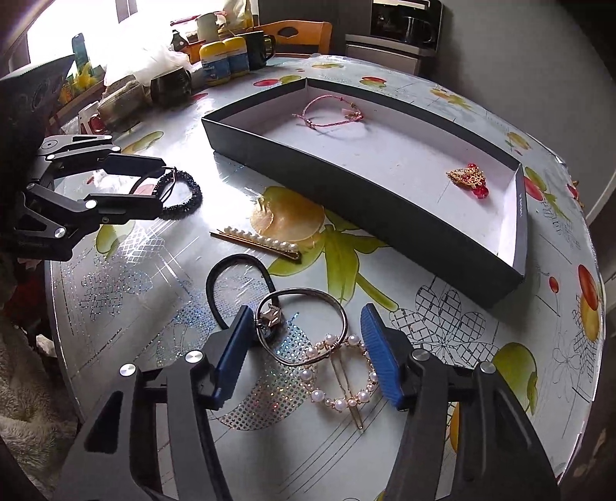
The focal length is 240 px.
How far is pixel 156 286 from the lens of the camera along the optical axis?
13.8cm

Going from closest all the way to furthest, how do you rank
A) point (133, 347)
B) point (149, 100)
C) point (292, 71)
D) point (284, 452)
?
point (284, 452)
point (133, 347)
point (149, 100)
point (292, 71)

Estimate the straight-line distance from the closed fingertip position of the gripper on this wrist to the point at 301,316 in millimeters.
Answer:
4

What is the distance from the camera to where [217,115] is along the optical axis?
0.209 metres

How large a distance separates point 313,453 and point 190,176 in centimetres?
23.3

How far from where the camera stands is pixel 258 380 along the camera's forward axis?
0.107 m

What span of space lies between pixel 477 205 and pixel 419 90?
1.246 ft

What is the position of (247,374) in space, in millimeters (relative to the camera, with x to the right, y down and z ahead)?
(-30, 63, 108)

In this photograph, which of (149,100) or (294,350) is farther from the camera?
(149,100)

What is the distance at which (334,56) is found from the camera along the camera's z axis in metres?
0.527

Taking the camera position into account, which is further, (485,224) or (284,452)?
(485,224)

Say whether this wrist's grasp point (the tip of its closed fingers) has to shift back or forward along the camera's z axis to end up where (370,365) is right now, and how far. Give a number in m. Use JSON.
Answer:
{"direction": "back", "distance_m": 0.020}

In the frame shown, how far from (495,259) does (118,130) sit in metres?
0.579

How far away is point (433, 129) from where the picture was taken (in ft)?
0.689

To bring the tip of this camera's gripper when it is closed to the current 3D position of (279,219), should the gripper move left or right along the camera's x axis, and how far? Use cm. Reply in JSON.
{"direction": "left", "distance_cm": 2.0}

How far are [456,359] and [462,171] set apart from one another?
17.5 cm

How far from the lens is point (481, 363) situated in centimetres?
6.1

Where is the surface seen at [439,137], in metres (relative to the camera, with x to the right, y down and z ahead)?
(0.150, -0.128, 0.211)

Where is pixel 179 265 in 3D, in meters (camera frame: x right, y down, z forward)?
(-0.086, 0.009, 0.148)

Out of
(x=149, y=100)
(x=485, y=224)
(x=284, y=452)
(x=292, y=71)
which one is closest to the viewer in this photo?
(x=284, y=452)

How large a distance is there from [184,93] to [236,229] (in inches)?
15.95

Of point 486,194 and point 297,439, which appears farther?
point 486,194

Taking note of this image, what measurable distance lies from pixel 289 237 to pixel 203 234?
0.064 meters

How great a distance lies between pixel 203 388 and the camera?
63mm

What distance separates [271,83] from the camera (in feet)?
1.240

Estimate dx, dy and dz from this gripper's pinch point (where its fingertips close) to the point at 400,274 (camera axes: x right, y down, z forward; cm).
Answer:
(5.8, -2.3, 1.0)

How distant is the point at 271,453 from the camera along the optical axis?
0.084 m
